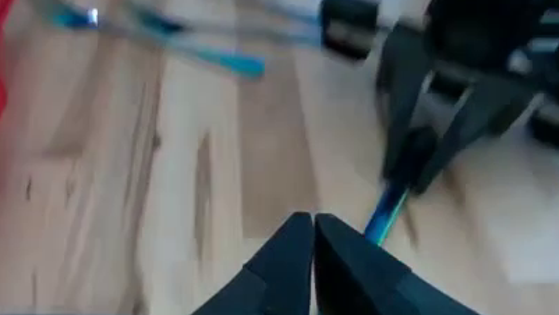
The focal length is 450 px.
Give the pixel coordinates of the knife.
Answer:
(385,218)

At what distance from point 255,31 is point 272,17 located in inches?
1.00

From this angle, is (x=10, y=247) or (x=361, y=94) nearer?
(x=10, y=247)

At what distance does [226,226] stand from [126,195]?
0.06 metres

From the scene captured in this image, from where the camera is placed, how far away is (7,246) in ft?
0.73

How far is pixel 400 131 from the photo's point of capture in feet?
0.88

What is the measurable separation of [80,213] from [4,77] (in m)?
0.14

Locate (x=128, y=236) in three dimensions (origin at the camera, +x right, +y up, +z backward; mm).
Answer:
(-78, -41, -232)

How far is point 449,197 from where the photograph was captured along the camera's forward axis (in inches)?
10.33

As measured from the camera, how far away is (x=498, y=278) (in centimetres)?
22.9

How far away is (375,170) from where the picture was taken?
27.4 cm

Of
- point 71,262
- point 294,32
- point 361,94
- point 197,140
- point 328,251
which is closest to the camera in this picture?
point 328,251

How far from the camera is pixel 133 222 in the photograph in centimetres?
23.8

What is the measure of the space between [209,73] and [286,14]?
0.10 metres

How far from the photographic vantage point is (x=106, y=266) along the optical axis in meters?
0.22

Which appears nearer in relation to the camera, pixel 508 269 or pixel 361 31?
pixel 508 269

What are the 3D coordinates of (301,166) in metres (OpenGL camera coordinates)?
(0.013, -0.005, -0.271)

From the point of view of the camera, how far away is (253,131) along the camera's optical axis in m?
0.29
